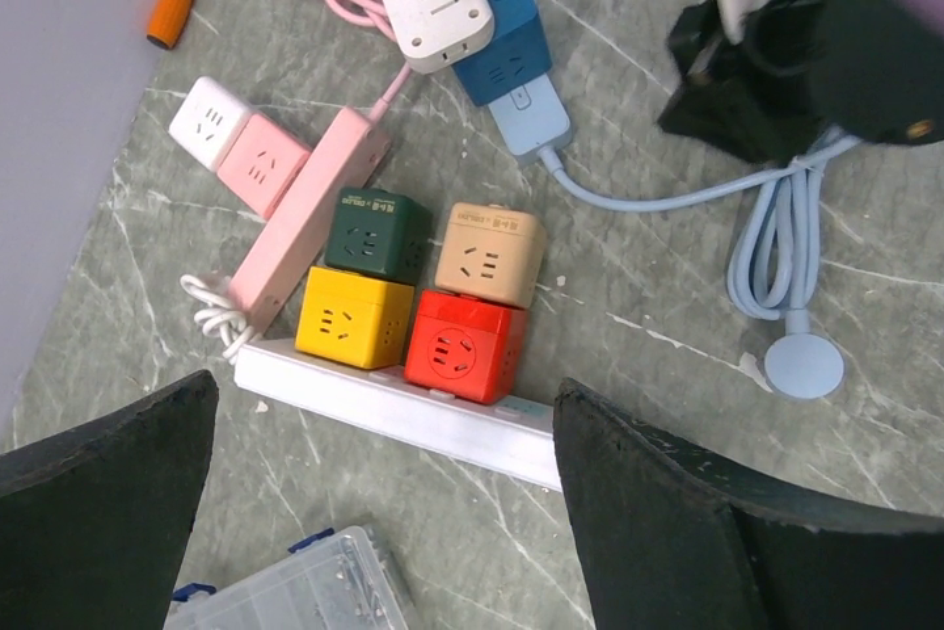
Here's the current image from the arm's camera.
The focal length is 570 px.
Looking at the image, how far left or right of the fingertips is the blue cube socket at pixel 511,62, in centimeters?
right 7.0
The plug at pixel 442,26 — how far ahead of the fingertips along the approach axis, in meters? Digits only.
0.258
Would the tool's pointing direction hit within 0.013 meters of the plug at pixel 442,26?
no
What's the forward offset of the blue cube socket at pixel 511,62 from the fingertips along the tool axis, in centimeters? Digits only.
27.5
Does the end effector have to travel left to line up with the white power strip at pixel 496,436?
no
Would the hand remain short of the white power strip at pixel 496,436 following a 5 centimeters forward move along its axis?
yes
